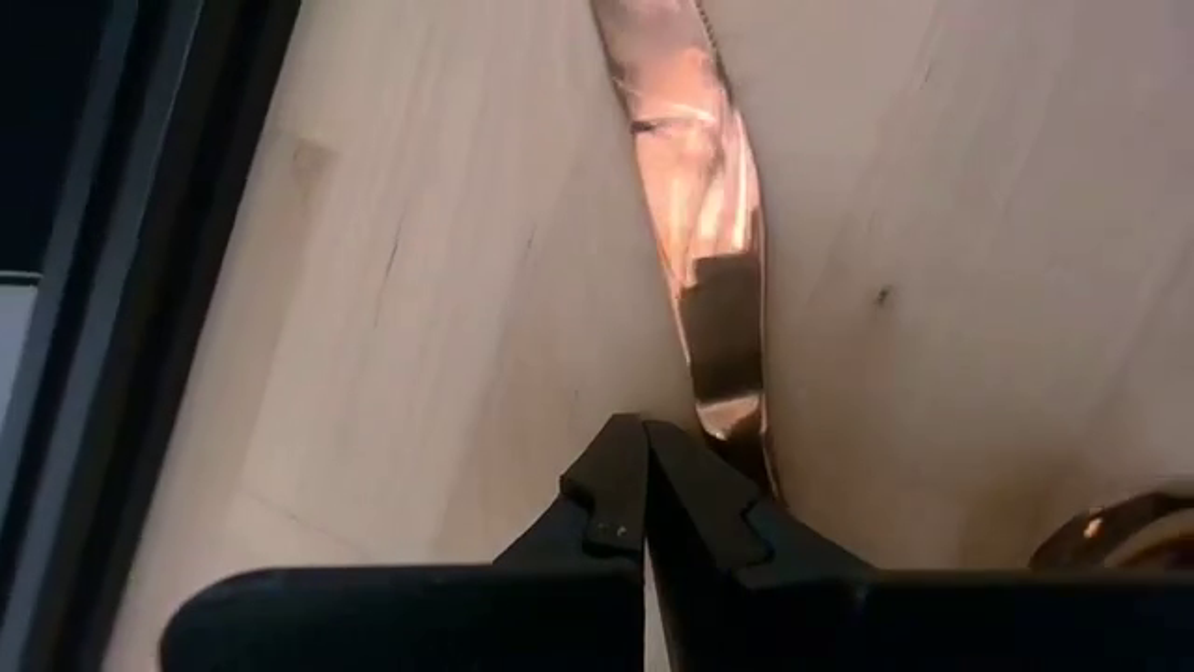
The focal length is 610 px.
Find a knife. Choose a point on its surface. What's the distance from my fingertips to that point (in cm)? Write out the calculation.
Where the fingertips would meet: at (658, 447), depth ≈ 11.0 cm
Knife: at (694, 155), depth ≈ 9.2 cm
Forward = object depth − fingertip depth = 9.2 − 11.0 = -1.8 cm
Right of the fingertips ≈ 0.4 cm
Down from the fingertips ≈ -4.7 cm
Straight-line distance = √(forward² + right² + down²) = √((-1.8)² + 0.4² + (-4.7)²) = 5.0 cm
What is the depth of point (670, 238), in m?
0.093
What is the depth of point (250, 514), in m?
0.116
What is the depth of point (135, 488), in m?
0.121
